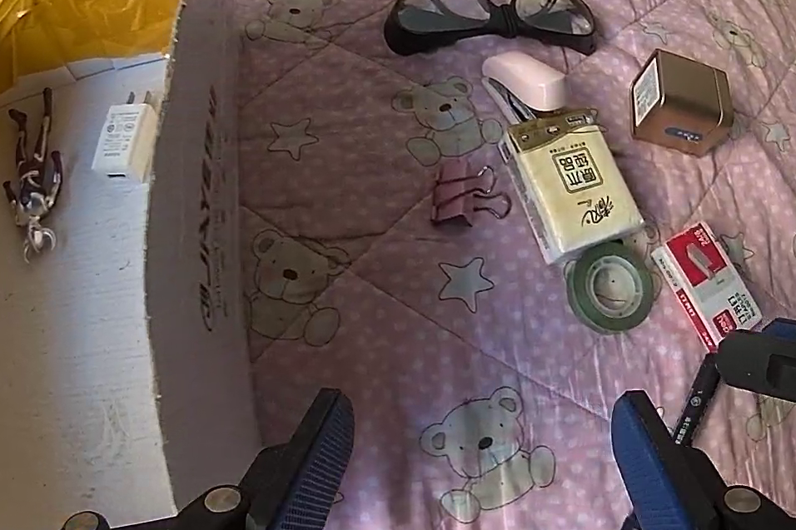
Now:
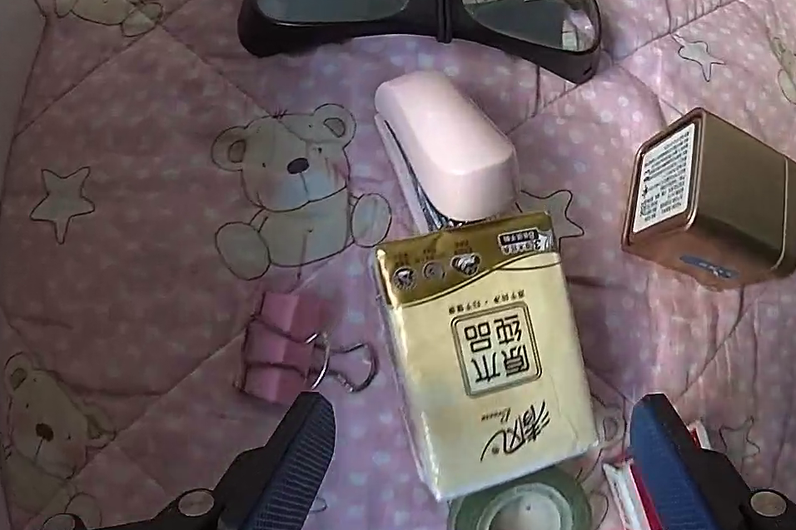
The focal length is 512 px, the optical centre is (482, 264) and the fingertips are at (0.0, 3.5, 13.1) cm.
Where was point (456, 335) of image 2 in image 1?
[556, 163]
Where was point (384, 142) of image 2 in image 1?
[490, 93]
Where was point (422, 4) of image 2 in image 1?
[496, 18]
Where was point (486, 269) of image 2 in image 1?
[564, 132]
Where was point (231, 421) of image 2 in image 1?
[430, 241]
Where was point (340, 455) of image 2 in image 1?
[498, 254]
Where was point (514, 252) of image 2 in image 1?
[575, 125]
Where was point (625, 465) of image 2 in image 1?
[663, 244]
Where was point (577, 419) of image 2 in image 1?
[628, 206]
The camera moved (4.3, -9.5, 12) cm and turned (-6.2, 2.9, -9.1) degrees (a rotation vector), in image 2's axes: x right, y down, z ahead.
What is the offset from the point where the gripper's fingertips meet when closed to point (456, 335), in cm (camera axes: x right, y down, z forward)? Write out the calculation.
Same point in image 1: (556, 163)
Lens distortion: small
With the camera's turn undone = (556, 163) rotated by (6.2, -2.9, 9.1) degrees = (551, 116)
Parallax in y = 116 - 335 = -219 px
Pixels from centre = 116 - 264 = -148 px
Depth = (focal length × move down - pixels from centre × move ahead) / parallax = (512 × (-9.5) - (-148) × 12) / (-219) = (-4864 - (-1776)) / (-219) = -3088 / (-219) = 14.1 cm
Right of the camera = (x - centre x) × depth / focal length = (456 - 482) × 14.1 / 512 = -0.7 cm
Down from the camera = (y - centre y) × depth / focal length = (335 - 264) × 14.1 / 512 = 2.0 cm
From the fingertips = (right, down, depth) - fingertips = (-0.7, 2.0, 14.1) - (0.0, 3.5, 13.1) = (-0.7, -1.5, 1.0) cm
Between the fingers? maybe
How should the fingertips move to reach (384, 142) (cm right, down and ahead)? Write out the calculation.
Same point in image 1: (490, 93)
Lens distortion: small
With the camera's turn undone = (490, 93) rotated by (6.2, -2.9, 9.1) degrees = (497, 31)
Parallax in x = 497 - 384 = 113 px
Pixels from centre = 497 - 482 = 15 px
Depth = (focal length × move right - pixels from centre × move ahead) / parallax = (512 × 4.3 - 15 × 12) / 113 = (2201.6 - 180) / 113 = 2021.6 / 113 = 17.9 cm
Right of the camera ≈ -3.5 cm
Down from the camera ≈ -4.4 cm
From the fingertips = (right, down, depth) - fingertips = (-3.5, -4.4, 17.9) - (0.0, 3.5, 13.1) = (-3.5, -7.9, 4.8) cm
Between the fingers? no
